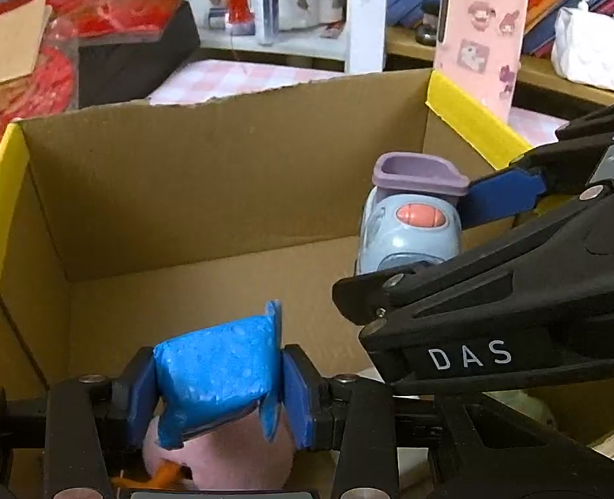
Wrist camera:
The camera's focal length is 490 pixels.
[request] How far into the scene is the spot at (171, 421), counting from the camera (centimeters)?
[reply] approx. 12.5 centimeters
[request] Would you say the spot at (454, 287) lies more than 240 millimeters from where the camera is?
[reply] no
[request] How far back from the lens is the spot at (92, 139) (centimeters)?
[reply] approx. 22.5 centimeters
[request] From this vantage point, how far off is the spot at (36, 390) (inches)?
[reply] approx. 7.2 inches
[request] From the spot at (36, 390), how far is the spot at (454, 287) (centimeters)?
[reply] approx. 17.4 centimeters
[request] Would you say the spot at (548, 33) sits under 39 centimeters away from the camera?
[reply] no
